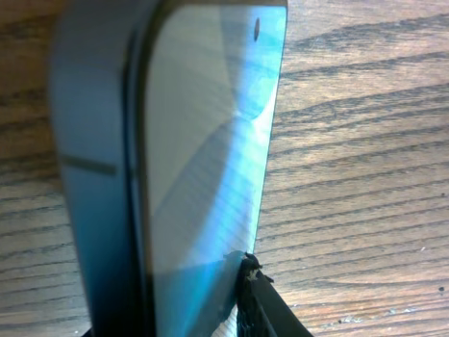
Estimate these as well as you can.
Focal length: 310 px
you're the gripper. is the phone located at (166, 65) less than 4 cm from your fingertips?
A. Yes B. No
B
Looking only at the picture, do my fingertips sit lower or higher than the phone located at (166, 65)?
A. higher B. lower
B
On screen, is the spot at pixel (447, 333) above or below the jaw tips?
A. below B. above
A
